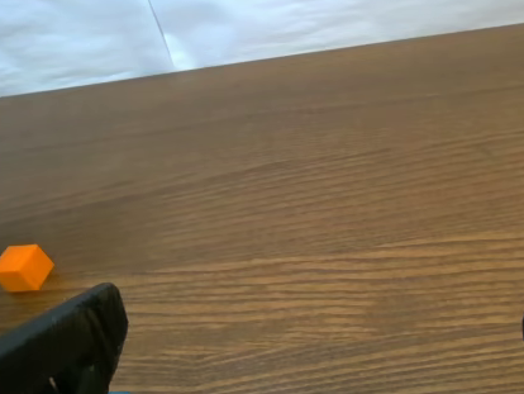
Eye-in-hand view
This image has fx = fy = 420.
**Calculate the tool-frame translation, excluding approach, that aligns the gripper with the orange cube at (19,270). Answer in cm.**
23.6 left, then 13.8 down

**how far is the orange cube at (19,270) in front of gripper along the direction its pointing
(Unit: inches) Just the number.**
6.5

